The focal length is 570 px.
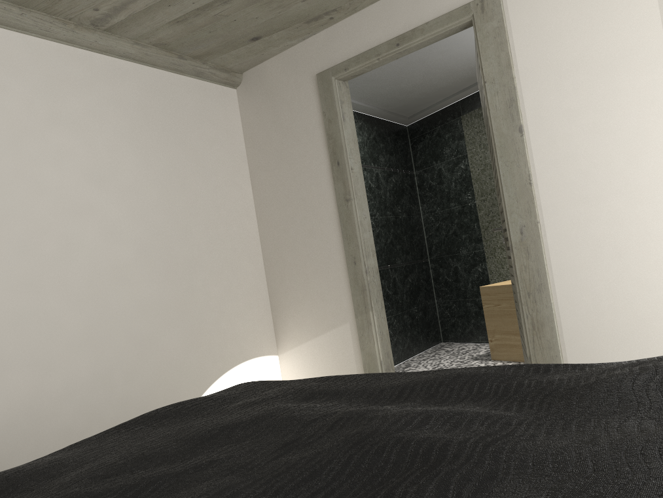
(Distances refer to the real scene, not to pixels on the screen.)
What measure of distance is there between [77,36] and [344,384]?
9.80 ft

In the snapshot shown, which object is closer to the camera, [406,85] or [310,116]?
[310,116]

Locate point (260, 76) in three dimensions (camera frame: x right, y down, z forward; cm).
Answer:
(-54, -134, 456)

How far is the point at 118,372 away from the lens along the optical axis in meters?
3.59

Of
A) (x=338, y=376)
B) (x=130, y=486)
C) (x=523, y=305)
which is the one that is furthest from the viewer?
(x=523, y=305)

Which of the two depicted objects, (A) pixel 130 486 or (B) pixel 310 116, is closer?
(A) pixel 130 486

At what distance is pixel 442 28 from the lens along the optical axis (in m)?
3.35

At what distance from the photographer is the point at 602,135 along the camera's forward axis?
280 cm

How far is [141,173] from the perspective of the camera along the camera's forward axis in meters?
3.93

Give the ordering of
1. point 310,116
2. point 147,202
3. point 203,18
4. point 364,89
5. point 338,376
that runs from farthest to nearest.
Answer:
point 364,89 → point 310,116 → point 147,202 → point 203,18 → point 338,376

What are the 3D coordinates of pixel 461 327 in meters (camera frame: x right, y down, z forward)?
(1.56, 0.95, 6.80)

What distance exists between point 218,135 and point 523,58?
96.2 inches

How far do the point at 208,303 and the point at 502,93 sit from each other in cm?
247

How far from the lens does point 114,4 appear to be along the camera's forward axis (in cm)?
342

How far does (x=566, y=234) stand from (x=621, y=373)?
197 cm

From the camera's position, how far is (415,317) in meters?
6.68

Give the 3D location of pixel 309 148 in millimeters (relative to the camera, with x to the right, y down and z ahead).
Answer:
(-151, -735, 4246)

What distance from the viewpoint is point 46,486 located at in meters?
1.21

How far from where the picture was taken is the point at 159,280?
3917 millimetres

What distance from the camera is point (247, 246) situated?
4.61m

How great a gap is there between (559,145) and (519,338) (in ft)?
8.61

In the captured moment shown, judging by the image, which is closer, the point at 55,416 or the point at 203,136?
the point at 55,416

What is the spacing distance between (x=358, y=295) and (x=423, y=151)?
3525 millimetres
